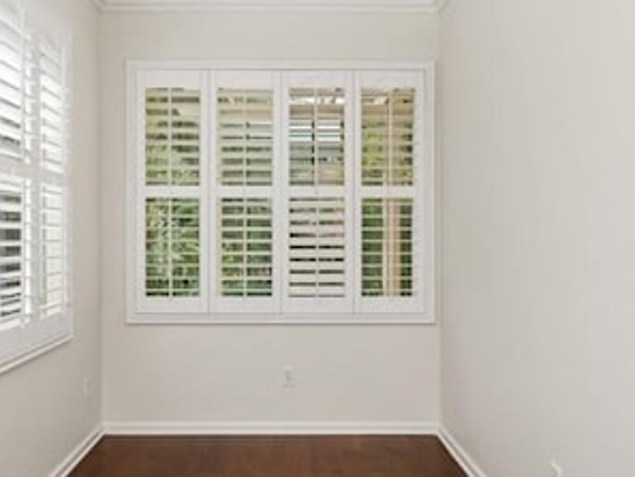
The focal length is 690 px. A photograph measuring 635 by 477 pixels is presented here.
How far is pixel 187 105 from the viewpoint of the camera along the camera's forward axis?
13.5 ft

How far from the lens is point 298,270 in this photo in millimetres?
4160

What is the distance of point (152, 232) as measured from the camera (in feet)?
13.5

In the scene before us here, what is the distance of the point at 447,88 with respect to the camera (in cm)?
401

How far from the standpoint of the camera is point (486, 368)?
130 inches

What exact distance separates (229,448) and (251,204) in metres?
1.41

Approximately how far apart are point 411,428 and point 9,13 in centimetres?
311

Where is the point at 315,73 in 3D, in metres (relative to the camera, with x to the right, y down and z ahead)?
(-0.02, -0.99, 4.14)

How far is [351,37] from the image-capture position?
13.7 feet

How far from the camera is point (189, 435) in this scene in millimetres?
4092

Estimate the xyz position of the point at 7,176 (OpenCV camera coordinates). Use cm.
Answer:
(-123, -25, 268)

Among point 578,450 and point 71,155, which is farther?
point 71,155

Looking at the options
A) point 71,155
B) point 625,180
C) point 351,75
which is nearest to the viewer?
point 625,180

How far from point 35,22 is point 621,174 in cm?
244

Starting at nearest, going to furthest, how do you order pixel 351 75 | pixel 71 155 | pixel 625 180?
pixel 625 180
pixel 71 155
pixel 351 75

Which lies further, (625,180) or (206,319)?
(206,319)

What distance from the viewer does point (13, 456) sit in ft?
8.94

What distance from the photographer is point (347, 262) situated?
417 cm

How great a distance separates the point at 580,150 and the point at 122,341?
9.44 ft

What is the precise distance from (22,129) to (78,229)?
90 centimetres

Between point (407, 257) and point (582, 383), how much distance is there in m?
2.03

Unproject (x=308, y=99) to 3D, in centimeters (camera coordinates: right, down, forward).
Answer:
(-6, -84, 415)

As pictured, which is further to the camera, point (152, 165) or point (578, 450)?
point (152, 165)
